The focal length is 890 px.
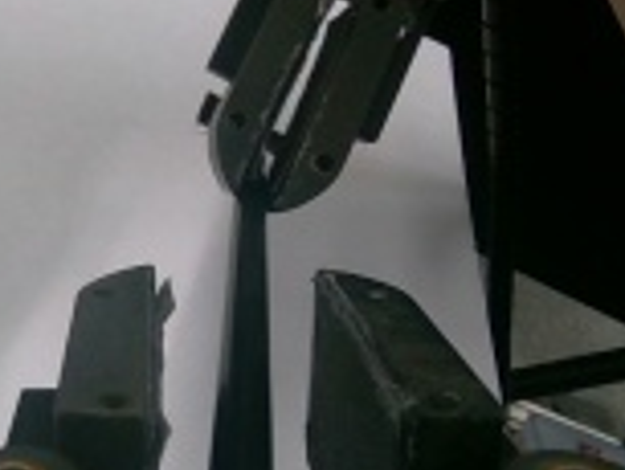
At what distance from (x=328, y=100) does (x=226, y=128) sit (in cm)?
1.8

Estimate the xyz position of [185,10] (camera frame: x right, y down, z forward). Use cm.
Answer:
(-5.8, -9.9, 40.4)

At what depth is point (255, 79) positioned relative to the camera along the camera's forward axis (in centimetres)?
15.4

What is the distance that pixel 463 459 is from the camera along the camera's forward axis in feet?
0.252

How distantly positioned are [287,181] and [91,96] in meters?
0.175

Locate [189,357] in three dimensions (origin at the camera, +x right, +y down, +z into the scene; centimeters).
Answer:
(-3.2, 3.2, 22.9)

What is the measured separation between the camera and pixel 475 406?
7.8cm

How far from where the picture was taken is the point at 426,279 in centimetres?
31.2

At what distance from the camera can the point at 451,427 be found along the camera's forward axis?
7.6 cm

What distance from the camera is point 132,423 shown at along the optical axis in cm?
7.6

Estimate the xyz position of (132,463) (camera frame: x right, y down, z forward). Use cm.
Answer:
(-1.6, 2.1, 7.7)

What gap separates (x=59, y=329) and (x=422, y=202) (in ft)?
0.589

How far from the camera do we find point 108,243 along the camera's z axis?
0.822 feet

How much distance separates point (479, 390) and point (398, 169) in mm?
292

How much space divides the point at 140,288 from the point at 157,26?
0.296 m

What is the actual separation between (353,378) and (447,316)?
0.708ft

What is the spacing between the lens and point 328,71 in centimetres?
16.1

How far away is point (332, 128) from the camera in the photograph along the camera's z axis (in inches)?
6.28
